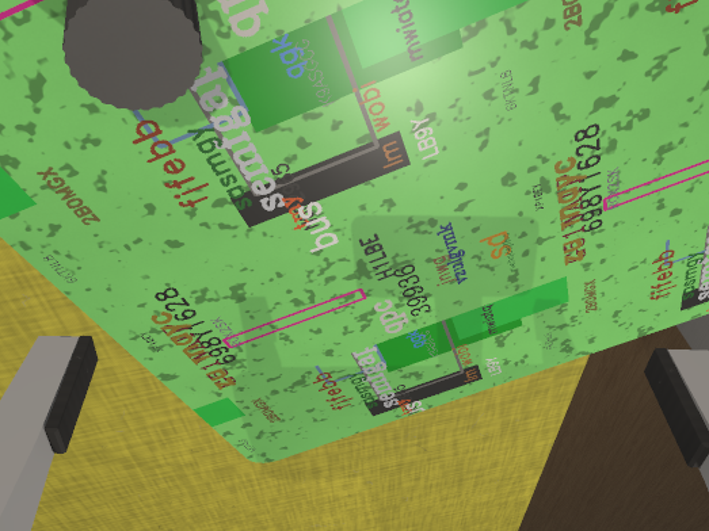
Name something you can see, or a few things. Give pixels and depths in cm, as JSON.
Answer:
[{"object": "cap", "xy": [132, 30], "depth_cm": 16.7}]

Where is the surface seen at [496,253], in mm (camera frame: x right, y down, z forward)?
(62, -5, 306)

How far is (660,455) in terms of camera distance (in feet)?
8.099

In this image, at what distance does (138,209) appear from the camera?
0.788ft

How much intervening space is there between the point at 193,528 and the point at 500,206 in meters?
0.321

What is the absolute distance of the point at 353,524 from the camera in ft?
1.710

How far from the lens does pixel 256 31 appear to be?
0.655 ft

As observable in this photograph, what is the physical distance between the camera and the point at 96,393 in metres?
0.322

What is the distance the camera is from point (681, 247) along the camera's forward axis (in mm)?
334

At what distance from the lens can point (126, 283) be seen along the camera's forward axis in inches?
10.53

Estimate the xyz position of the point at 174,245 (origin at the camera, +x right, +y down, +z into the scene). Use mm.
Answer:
(-69, -8, 258)

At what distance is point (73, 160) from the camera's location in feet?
0.716
